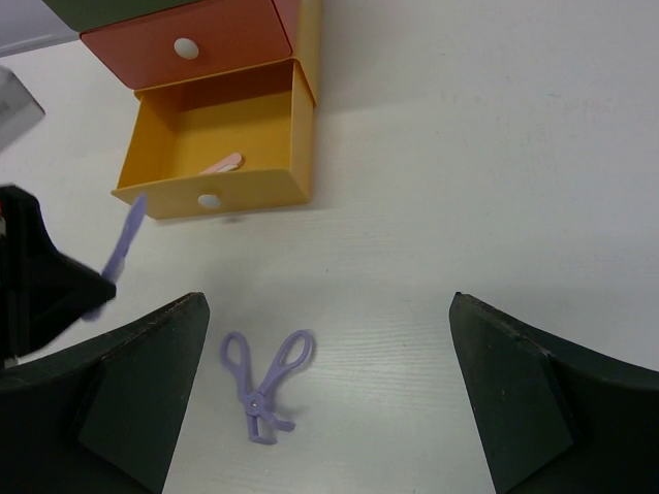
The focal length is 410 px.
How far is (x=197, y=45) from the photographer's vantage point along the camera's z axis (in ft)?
1.202

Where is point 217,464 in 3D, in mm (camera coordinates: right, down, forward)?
(-89, 173, 320)

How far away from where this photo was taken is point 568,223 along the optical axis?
323mm

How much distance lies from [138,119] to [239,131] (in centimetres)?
10.5

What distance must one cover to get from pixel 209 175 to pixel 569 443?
1.102 feet

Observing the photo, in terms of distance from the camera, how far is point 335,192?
393 mm

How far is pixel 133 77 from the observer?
1.327 feet

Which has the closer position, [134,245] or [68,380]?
[68,380]

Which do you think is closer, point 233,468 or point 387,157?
point 233,468

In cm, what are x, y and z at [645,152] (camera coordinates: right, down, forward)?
(25.8, -7.8, 33.0)

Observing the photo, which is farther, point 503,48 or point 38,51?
point 38,51

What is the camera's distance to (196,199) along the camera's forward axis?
0.397 meters

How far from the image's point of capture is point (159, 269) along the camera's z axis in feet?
1.347

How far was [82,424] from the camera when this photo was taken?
7.5 centimetres

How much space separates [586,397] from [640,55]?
1.418 ft

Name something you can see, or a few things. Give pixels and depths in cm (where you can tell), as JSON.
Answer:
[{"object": "drawer", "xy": [289, 112]}, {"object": "pale orange stick", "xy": [221, 163], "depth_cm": 44.3}]

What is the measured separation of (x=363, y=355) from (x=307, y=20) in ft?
1.143

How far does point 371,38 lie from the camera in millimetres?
465
